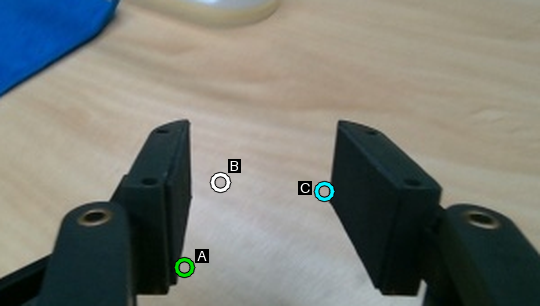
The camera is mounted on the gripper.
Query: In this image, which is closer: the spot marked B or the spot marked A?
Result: spot marked A
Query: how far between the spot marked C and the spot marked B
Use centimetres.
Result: 4.3
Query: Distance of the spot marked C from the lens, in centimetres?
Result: 16.5
